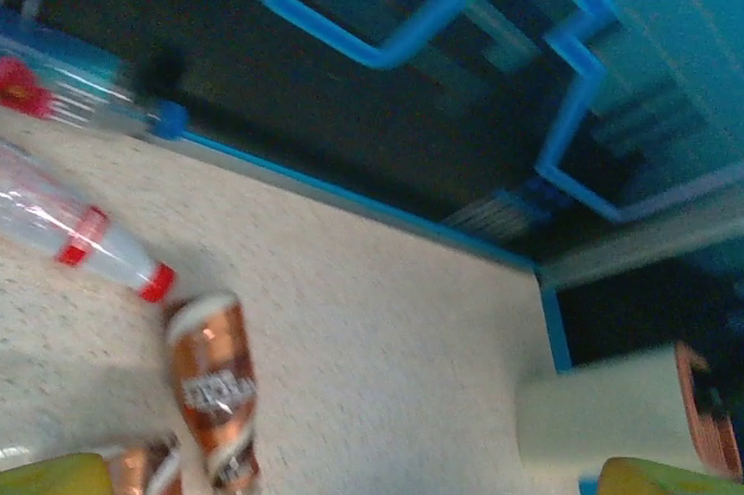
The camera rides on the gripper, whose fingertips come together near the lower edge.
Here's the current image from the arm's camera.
Measured against the claw, the brown bottle at (x=212, y=404) lies left.
The brown bottle at (x=212, y=404) lies ahead of the gripper tips, along the gripper axis, by 20 cm.
